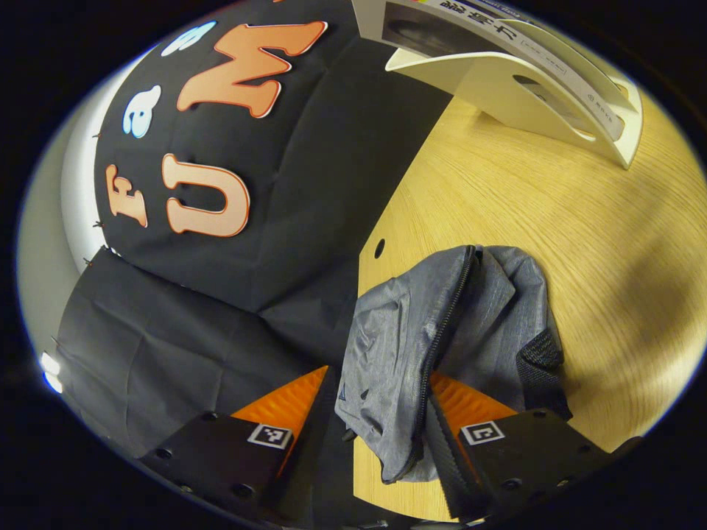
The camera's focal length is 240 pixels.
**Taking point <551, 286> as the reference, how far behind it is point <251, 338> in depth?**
29.6 in

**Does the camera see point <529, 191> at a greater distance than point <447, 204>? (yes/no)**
No

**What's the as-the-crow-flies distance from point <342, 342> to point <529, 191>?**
36.4 in

